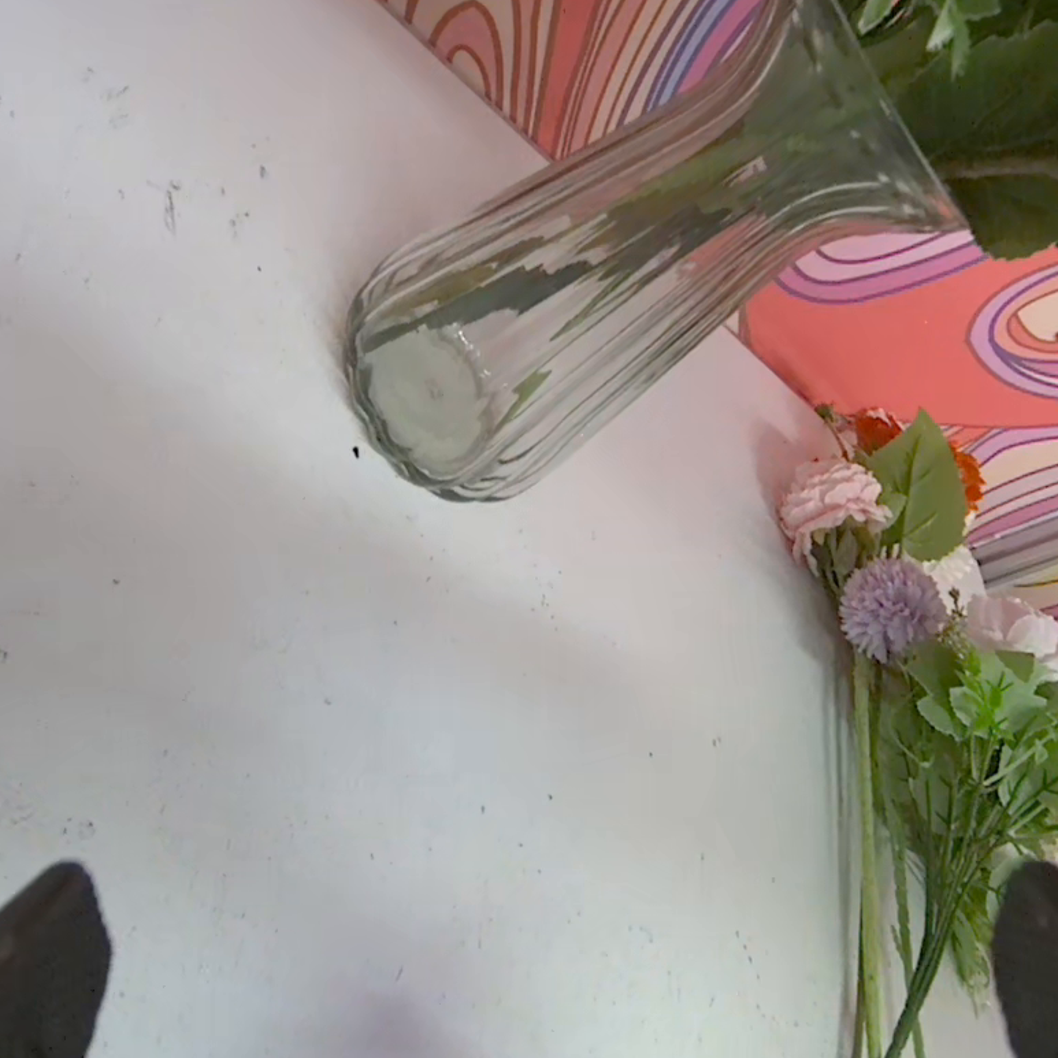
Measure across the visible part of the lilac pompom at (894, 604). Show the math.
Real size ~ 5.8 cm
Edge pixels: (846, 637), (932, 579)
Size in pixels = sqrt((932 - 846)**2 + (637 - 579)**2) = 104 px
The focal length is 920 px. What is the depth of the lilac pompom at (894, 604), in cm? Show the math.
Distance from the camera = focal length * real size / size in pixels = 920 * 5.8 / 104 = 51.3 cm
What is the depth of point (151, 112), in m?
0.339
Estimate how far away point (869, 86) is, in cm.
23.4
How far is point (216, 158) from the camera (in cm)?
35.5
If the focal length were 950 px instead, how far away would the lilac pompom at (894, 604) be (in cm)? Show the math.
Distance from the camera = focal length * real size / size in pixels = 950 * 5.8 / 104 = 53.0 cm
